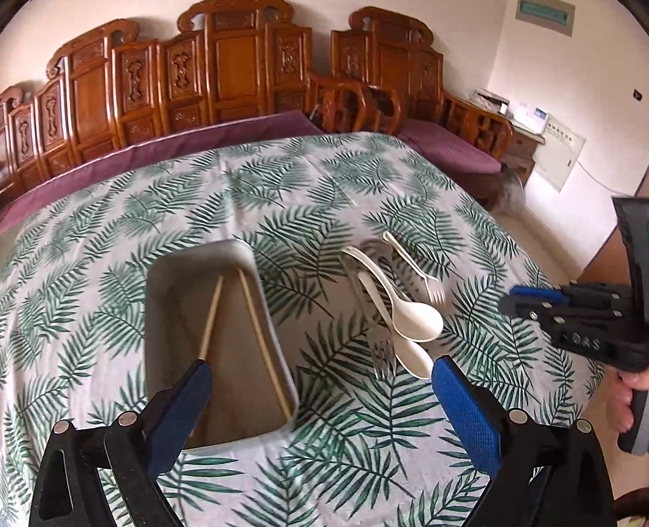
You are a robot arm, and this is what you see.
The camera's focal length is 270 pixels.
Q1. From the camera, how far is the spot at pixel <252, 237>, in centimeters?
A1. 37.7 cm.

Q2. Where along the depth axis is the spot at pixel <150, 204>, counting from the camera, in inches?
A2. 16.5 in.

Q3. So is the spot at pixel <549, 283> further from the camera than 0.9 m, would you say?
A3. No.

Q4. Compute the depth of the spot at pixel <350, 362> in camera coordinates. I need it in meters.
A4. 0.265 m.

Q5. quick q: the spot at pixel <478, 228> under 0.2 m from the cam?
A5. No.

